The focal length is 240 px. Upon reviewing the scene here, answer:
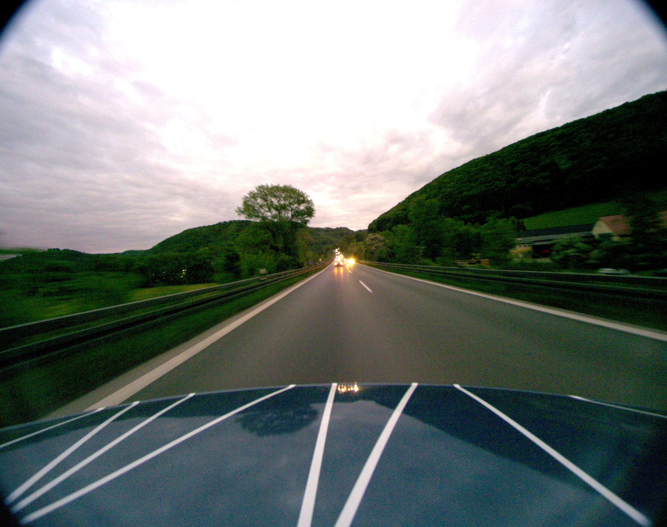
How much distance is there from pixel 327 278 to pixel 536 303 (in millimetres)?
16919

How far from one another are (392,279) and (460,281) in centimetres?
630

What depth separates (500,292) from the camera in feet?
30.3

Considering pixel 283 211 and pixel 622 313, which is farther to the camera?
pixel 283 211

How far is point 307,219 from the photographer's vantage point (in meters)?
51.2

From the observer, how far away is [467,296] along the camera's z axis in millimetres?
9772

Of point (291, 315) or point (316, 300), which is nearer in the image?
point (291, 315)

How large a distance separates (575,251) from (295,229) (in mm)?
55630

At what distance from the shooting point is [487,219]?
182ft

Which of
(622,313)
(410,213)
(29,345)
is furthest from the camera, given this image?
(410,213)

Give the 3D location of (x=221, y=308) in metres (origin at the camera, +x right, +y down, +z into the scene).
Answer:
(-3.73, 1.50, 7.88)

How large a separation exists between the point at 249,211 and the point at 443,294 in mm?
37765

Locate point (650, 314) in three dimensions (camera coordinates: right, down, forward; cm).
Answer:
(651, 105, 483)

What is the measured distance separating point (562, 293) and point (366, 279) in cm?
1327

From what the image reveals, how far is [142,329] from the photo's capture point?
15.4ft

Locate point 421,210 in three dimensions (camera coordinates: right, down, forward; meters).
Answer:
(13.41, -8.05, 36.10)

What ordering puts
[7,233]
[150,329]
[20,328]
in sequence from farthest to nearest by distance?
[7,233] > [20,328] > [150,329]

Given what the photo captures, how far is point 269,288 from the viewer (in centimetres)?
1231

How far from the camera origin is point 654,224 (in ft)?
127

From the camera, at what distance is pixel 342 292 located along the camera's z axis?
12385mm

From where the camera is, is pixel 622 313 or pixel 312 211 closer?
pixel 622 313

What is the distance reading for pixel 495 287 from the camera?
10.4 metres

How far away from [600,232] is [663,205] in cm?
2479
